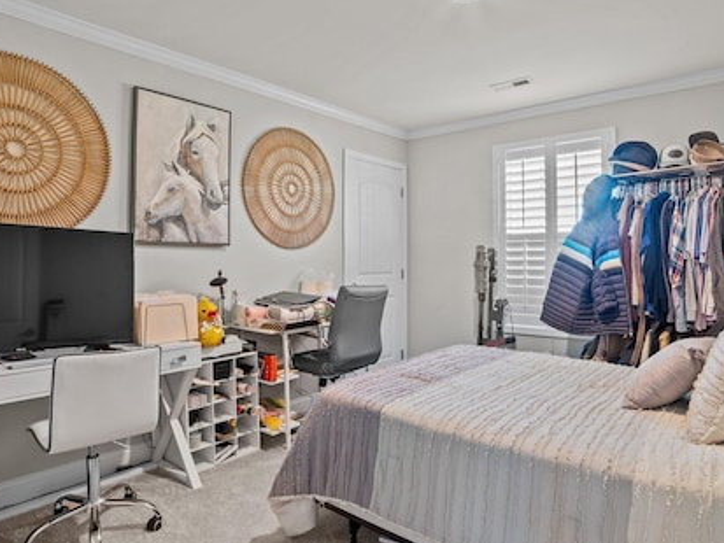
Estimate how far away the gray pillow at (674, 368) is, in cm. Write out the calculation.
Endpoints: (624, 406), (715, 338)
Actual size ≈ 42.3 cm
Size in pixels = √((715 − 624)² + (406 − 338)²) = 114 px
Focal length ≈ 510 px
Depth = focal length × actual size / size in pixels = 510 × 42.3 / 114 = 189.2 cm
